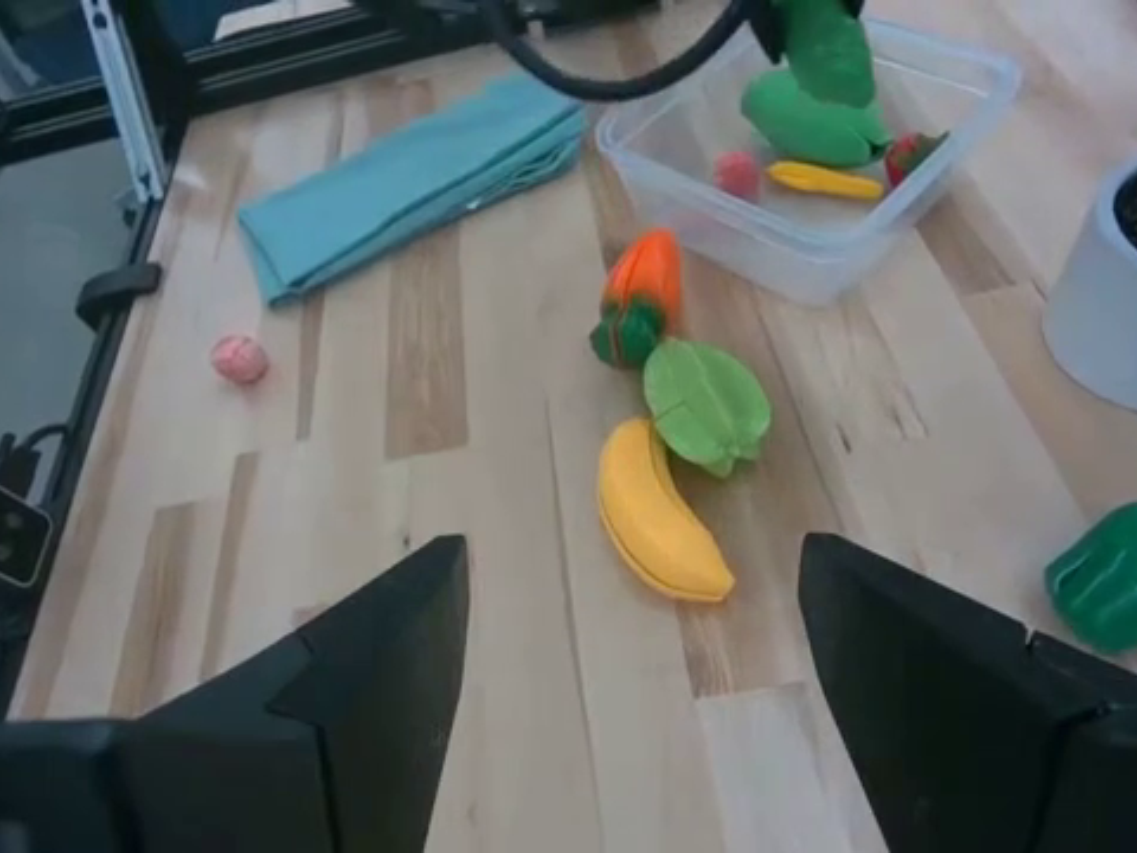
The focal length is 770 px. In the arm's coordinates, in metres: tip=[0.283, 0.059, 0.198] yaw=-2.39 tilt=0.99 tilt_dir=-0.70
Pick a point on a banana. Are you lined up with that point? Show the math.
Banana: at (664, 541)
Spot straight below the gripper: (695, 820)
Offset right in the image ≈ -0.003 m
Offset up in the image ≈ 0.100 m
Image right, in the arm's axes = (cos(yaw), sin(yaw)) = (cos(-2.39), sin(-2.39)) = (-0.731, -0.683)
Image up, in the arm's axes = (-sin(yaw), cos(yaw)) = (0.683, -0.731)
Move = offset right × image right + offset up × image up = -0.003 × (-0.731, -0.683) + 0.100 × (0.683, -0.731) = (0.070, -0.071) m
Goal = tip + move = (0.283, 0.059) + (0.070, -0.071) = (0.353, -0.012) m
Length of the move = √(0.070² + (-0.071)²) = 0.100 m
Lined up (within 0.02 m)? 0.100 ≥ 0.02, so no
